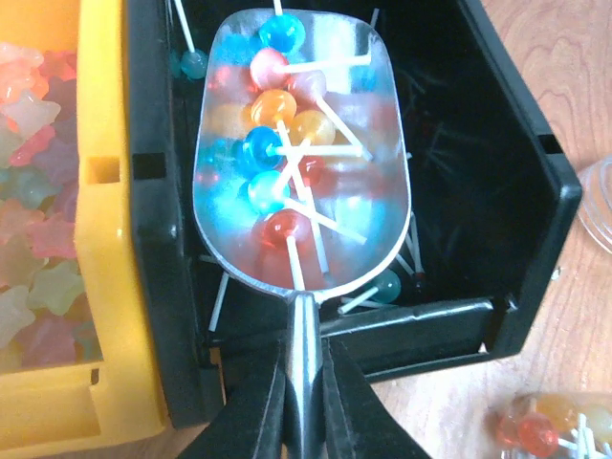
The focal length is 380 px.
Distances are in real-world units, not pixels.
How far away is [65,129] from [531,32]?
305 millimetres

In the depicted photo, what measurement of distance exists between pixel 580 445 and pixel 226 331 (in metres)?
0.143

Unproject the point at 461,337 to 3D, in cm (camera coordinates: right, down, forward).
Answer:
(5.3, 3.5, 12.4)

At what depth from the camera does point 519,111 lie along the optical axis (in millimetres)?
114

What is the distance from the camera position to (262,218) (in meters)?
0.109

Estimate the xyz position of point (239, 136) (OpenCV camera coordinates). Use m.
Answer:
(-0.020, -0.030, 0.119)

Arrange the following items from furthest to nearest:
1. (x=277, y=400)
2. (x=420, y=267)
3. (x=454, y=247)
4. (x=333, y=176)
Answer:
(x=420, y=267), (x=454, y=247), (x=333, y=176), (x=277, y=400)

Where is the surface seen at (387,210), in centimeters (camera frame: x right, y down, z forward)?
(2.4, -0.6, 10.7)

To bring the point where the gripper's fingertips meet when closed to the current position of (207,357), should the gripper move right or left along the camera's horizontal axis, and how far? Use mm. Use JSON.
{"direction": "left", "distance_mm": 27}

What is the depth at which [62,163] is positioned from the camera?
0.510 feet

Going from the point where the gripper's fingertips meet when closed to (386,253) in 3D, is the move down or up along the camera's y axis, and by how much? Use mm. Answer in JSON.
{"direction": "up", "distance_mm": 28}

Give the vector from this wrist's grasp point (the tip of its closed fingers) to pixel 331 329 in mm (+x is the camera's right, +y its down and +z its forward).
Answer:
(8, -6, 14)

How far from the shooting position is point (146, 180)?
8.5cm

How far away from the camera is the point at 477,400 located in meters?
0.156

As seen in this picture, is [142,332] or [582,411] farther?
[582,411]

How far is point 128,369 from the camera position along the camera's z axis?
0.093 metres

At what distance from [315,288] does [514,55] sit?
250 millimetres

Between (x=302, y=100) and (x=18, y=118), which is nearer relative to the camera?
(x=302, y=100)

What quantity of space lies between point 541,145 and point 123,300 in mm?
121

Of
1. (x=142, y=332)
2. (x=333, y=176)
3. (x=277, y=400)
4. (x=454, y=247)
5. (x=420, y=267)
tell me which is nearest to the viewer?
(x=277, y=400)

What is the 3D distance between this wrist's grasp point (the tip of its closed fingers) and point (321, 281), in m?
0.022

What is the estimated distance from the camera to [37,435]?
93 mm

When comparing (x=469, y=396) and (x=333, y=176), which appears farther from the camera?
(x=469, y=396)

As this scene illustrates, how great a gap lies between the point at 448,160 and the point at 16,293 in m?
0.167

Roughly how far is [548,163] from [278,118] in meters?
0.081

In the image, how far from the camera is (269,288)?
3.65 inches

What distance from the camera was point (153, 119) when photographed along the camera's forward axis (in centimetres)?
9.1
